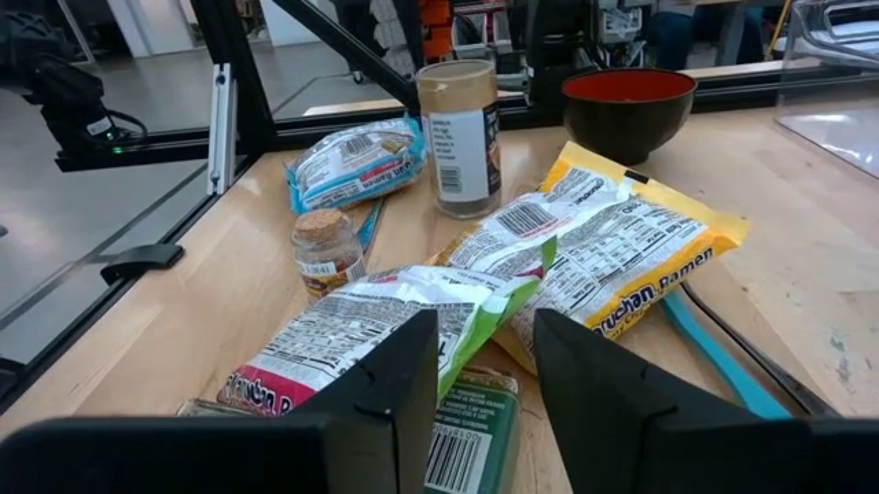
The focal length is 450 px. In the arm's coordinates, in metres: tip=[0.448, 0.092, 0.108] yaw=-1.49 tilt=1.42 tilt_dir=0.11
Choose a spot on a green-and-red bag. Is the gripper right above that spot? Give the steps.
Green-and-red bag: pixel (371, 323)
Spot straight below the gripper: (503, 481)
Error right in the image ~ -0.046 m
Error up in the image ~ 0.057 m
Image right, in the arm's axes = (cos(yaw), sin(yaw)) = (cos(-1.49), sin(-1.49)) = (0.081, -0.997)
Image up, in the arm's axes = (-sin(yaw), cos(yaw)) = (0.997, 0.081)
Move = error right * image right + error up * image up = -0.046 * (0.081, -0.997) + 0.057 * (0.997, 0.081) = (0.053, 0.050) m
Goal = tip + move = (0.448, 0.092) + (0.053, 0.050) = (0.501, 0.142) m
Distance to move = sqrt(0.053**2 + 0.050**2) = 0.073 m
Lined up (within 0.02 m)? 0.073 >= 0.02, so no
